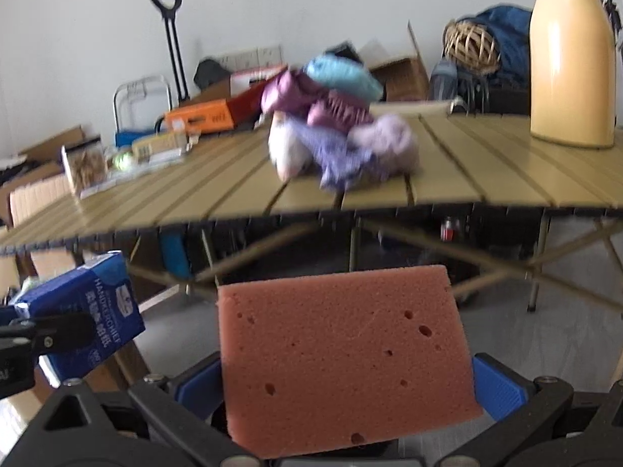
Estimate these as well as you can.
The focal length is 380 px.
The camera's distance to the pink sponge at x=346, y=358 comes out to 0.126m.
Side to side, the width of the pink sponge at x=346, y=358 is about 0.062m.
